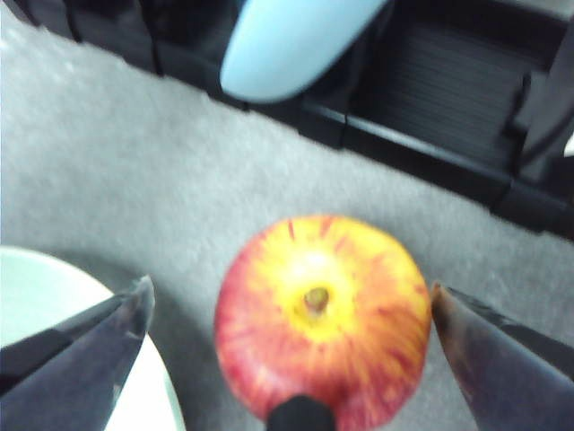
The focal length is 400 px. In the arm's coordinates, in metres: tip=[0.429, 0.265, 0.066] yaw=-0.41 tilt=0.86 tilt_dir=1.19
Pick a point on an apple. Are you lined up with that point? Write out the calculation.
Apple: pixel (323, 318)
Going straight down, the gripper lands at: (293, 292)
Offset right in the picture ≈ 0.009 m
Offset up in the picture ≈ -0.013 m
Picture right, in the arm's axes = (cos(yaw), sin(yaw)) = (cos(-0.41), sin(-0.41)) = (0.917, -0.399)
Picture up, in the arm's axes = (-sin(yaw), cos(yaw)) = (0.399, 0.917)
Move = offset right × picture right + offset up × picture up = 0.009 × (0.917, -0.399) + (-0.013) × (0.399, 0.917) = (0.003, -0.016) m
Goal = tip + move = (0.429, 0.265) + (0.003, -0.016) = (0.432, 0.249) m
Distance to move = √(0.003² + (-0.016)²) = 0.016 m
Lined up (within 0.02 m)? 0.016 < 0.02, so yes
